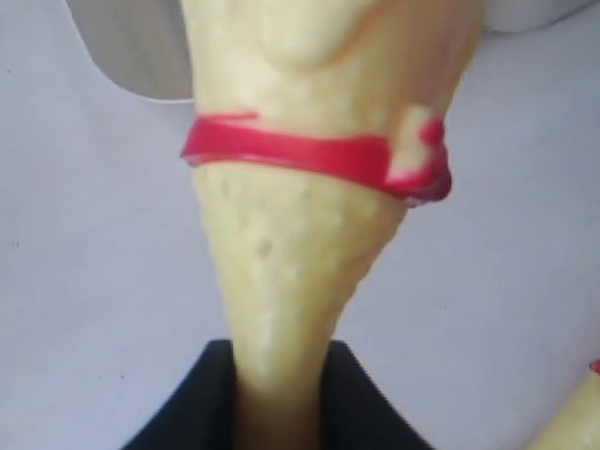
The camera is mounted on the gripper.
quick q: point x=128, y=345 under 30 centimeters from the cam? No
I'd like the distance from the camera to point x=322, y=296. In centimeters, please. Point x=322, y=296 sits about 10 centimeters away.
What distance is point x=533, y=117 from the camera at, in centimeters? Its depth is about 38 centimeters.
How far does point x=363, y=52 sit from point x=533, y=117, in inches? Around 13 inches, point to point.
